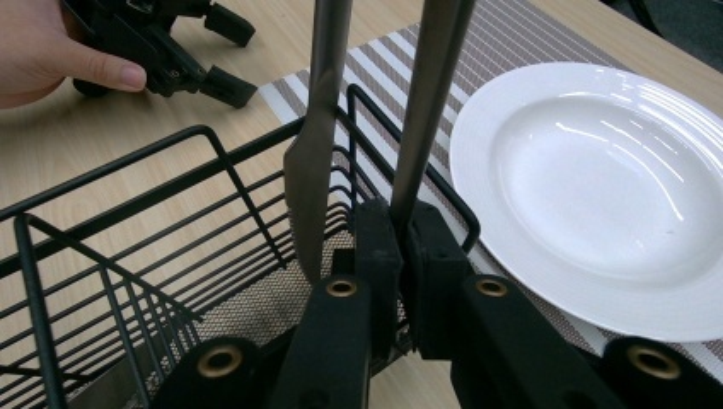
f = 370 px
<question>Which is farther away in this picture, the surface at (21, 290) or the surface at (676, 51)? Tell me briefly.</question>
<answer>Farther: the surface at (676, 51)</answer>
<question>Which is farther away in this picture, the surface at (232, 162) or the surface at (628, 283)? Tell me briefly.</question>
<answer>Farther: the surface at (628, 283)</answer>
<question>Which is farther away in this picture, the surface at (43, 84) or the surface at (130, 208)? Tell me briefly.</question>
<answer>Farther: the surface at (43, 84)</answer>
